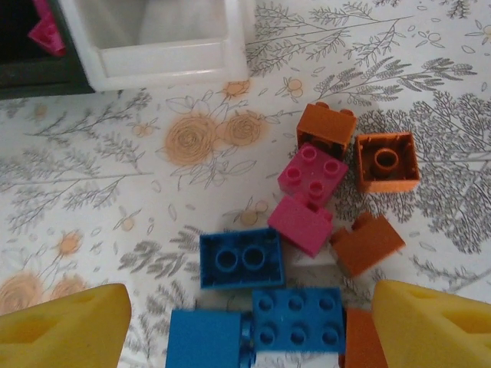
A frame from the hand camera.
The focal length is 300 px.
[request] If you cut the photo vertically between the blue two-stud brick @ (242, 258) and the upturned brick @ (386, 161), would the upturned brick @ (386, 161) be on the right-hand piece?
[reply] yes
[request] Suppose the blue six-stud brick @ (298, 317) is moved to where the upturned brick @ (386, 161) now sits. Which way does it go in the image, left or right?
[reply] right
